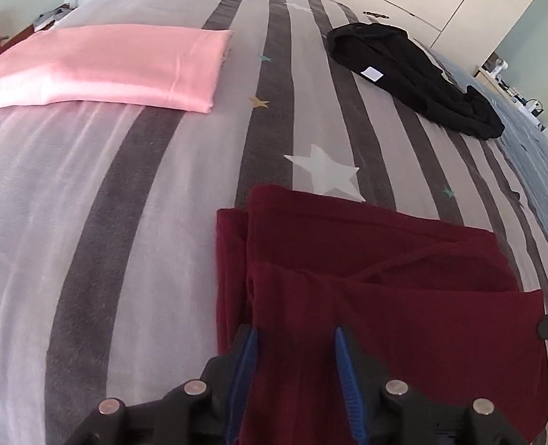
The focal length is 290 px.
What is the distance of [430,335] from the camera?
153mm

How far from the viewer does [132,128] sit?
217 millimetres

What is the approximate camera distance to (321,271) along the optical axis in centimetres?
17.3

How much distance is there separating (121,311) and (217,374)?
0.09 metres

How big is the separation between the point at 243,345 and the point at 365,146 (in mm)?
246

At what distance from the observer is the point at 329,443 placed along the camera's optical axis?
0.11 meters

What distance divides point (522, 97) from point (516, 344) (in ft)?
5.93

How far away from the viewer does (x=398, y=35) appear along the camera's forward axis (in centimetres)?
42.6

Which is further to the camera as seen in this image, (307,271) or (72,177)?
(72,177)

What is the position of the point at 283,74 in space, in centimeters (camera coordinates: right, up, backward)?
(0.9, 18.1, -32.6)

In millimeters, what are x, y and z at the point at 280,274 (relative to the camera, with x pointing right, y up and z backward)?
(3, -27, -150)

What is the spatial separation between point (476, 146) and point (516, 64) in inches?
73.52

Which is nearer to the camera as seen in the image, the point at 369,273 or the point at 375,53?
the point at 369,273

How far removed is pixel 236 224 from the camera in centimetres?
17.8

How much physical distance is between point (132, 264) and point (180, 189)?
0.06 meters

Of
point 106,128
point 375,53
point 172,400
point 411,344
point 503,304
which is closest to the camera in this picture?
point 172,400

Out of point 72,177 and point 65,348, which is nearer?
point 65,348

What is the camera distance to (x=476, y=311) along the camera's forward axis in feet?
0.55

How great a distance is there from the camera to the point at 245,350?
9.6 cm

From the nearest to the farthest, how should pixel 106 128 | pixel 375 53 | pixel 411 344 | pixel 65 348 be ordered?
pixel 65 348
pixel 411 344
pixel 106 128
pixel 375 53

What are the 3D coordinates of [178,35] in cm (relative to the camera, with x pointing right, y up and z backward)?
(-11.5, 22.1, -28.1)

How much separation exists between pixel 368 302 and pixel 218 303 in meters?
0.08

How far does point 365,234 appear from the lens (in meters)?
0.20
